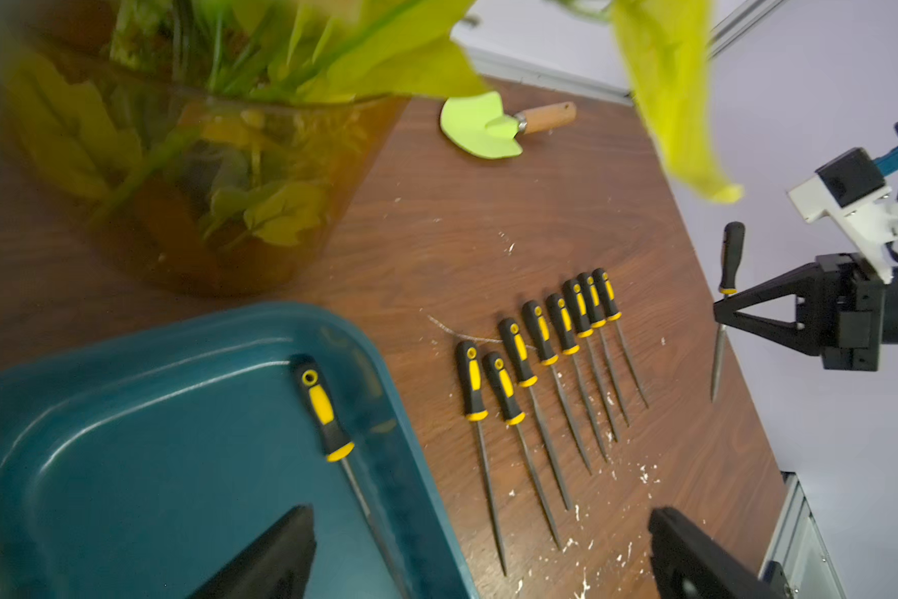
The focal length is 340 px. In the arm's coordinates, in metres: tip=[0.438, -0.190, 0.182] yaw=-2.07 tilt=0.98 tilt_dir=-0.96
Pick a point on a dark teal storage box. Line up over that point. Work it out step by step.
Dark teal storage box: at (146, 452)
Where the gripper would land: (340, 484)
Offset right in the image ~ -0.097 m
Offset up in the image ~ 0.018 m
Image right, in the arm's axes = (cos(yaw), sin(yaw)) = (cos(-2.07), sin(-2.07)) = (-0.479, -0.878)
Image up, in the arm's axes = (-sin(yaw), cos(yaw)) = (0.878, -0.479)
Move = offset right * image right + offset up * image up = -0.097 * (-0.479, -0.878) + 0.018 * (0.878, -0.479) = (0.062, 0.077) m
New position = tip + move = (0.438, -0.190) + (0.062, 0.077) = (0.500, -0.113) m
Length of the move = sqrt(0.062**2 + 0.077**2) = 0.099 m
Lined up already (within 0.02 m)? 0.099 >= 0.02, so no
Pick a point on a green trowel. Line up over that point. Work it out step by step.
Green trowel: at (490, 128)
Where the gripper would land: (340, 484)
Offset right in the image ~ 0.113 m
Offset up in the image ~ 0.337 m
Image right, in the arm's axes = (cos(yaw), sin(yaw)) = (cos(-2.07), sin(-2.07)) = (-0.479, -0.878)
Image up, in the arm's axes = (-sin(yaw), cos(yaw)) = (0.878, -0.479)
Move = offset right * image right + offset up * image up = 0.113 * (-0.479, -0.878) + 0.337 * (0.878, -0.479) = (0.242, -0.261) m
New position = tip + move = (0.438, -0.190) + (0.242, -0.261) = (0.680, -0.451) m
Length of the move = sqrt(0.242**2 + (-0.261)**2) = 0.356 m
Lined up already (within 0.02 m)? 0.356 >= 0.02, so no
